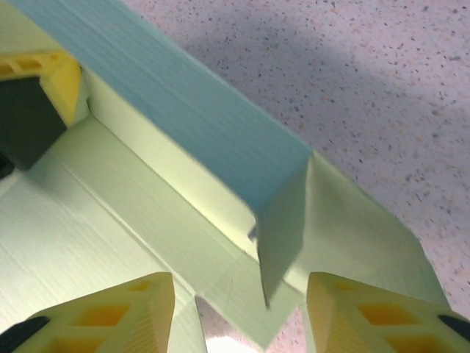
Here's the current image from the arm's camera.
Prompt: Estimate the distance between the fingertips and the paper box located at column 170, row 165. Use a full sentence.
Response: The distance separating the paper box located at column 170, row 165 from the fingertips is 0.100 meters.

